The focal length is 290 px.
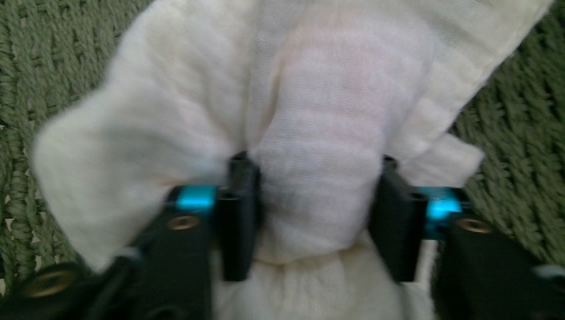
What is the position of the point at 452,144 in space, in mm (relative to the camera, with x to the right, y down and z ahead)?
(57, -5, 96)

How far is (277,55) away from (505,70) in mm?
89

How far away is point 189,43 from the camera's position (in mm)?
105

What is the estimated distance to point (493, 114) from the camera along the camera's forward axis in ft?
0.376

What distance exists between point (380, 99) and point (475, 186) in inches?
2.12

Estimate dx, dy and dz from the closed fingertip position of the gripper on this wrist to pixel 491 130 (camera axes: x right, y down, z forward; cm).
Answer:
(7.3, -1.8, 0.1)

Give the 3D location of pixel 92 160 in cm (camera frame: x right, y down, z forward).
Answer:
(-6.5, 0.1, 9.9)

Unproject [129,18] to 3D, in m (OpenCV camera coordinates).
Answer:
(-0.069, -0.064, 0.131)

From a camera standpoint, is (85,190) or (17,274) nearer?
(85,190)

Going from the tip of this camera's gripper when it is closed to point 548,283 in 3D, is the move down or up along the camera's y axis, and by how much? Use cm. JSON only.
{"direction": "down", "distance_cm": 1.6}

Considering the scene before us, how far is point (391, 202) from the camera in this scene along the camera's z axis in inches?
3.13

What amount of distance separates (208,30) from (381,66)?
62 millimetres

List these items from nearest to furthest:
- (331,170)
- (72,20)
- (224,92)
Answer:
(331,170)
(224,92)
(72,20)

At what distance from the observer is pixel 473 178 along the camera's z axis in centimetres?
10.8

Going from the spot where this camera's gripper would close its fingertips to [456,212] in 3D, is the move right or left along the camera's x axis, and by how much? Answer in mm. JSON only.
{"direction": "right", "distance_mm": 33}

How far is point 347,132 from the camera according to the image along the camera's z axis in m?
0.088

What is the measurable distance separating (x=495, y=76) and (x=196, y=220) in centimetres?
11.5

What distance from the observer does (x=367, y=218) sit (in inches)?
3.60

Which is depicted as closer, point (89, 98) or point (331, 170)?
point (331, 170)

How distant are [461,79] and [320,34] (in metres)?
0.050

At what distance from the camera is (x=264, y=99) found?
0.325 feet

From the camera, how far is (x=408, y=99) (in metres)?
0.095

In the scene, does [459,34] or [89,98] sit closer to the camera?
[459,34]

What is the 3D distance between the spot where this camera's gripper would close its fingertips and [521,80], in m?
0.094

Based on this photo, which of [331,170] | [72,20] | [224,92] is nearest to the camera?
[331,170]

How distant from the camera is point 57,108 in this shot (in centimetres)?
12.8

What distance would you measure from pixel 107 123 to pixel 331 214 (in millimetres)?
81
